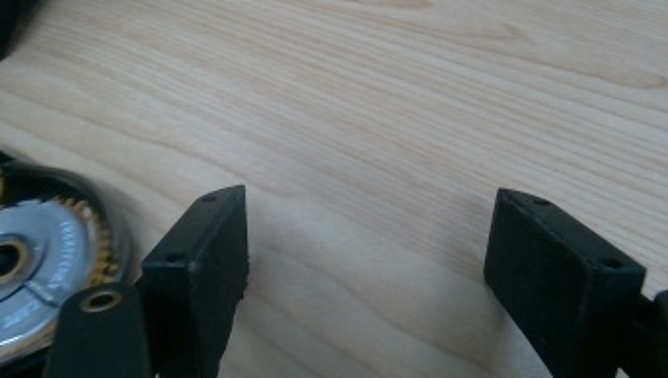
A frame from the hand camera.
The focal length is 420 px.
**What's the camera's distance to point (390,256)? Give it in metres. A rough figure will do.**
0.11

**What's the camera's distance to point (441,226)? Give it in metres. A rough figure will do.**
0.11

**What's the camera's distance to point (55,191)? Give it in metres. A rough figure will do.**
0.10

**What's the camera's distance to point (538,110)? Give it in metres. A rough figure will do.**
0.13

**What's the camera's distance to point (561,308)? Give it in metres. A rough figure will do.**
0.07

